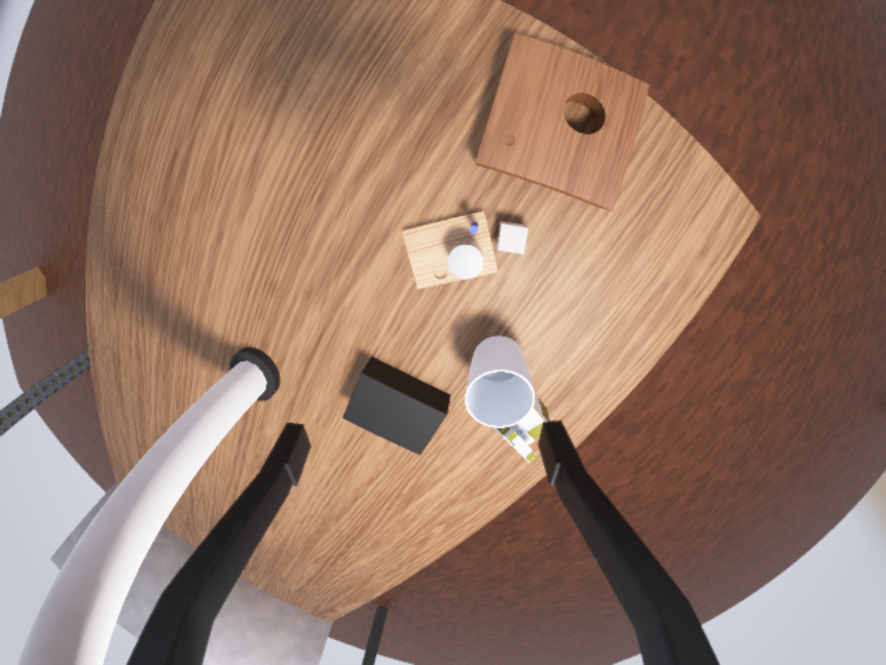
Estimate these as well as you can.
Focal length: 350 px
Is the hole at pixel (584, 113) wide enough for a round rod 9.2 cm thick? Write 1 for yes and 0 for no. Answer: 0
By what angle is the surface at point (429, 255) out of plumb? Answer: 90 degrees
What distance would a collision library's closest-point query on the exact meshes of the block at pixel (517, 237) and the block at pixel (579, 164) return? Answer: 4.9 cm
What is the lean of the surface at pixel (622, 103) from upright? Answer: 90 degrees
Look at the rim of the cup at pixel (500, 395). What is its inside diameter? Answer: 7.1 cm
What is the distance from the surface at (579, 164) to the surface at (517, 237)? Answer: 10.3 cm
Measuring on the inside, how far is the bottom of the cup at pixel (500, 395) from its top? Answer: 9.0 cm
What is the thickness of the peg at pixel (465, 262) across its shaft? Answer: 3.6 cm
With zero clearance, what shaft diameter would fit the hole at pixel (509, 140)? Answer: 1.2 cm
